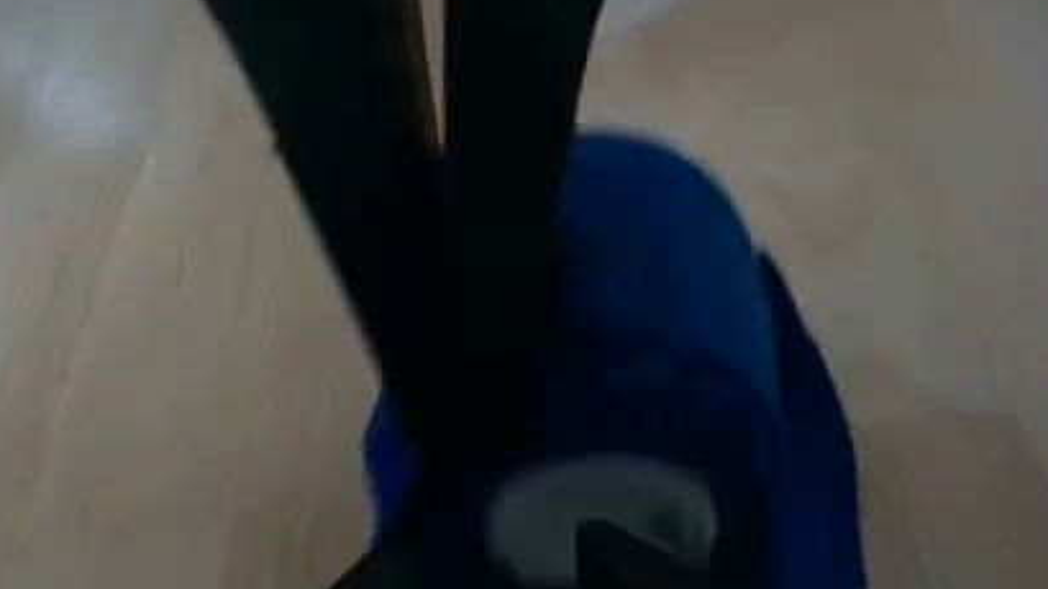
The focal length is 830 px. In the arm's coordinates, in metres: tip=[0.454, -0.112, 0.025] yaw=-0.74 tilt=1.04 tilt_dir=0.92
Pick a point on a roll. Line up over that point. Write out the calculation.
Roll: at (680, 346)
Spot straight below the gripper: (505, 551)
Offset right in the picture ~ 0.022 m
Offset up in the picture ~ 0.006 m
Picture right, in the arm's axes = (cos(yaw), sin(yaw)) = (cos(-0.74), sin(-0.74)) = (0.738, -0.674)
Picture up, in the arm's axes = (-sin(yaw), cos(yaw)) = (0.674, 0.738)
Move = offset right * picture right + offset up * picture up = 0.022 * (0.738, -0.674) + 0.006 * (0.674, 0.738) = (0.020, -0.010) m
New position = tip + move = (0.454, -0.112) + (0.020, -0.010) = (0.474, -0.122) m
Length of the move = sqrt(0.020**2 + (-0.010)**2) = 0.022 m
Lined up to begin with (within 0.02 m)? 0.022 >= 0.02, so no
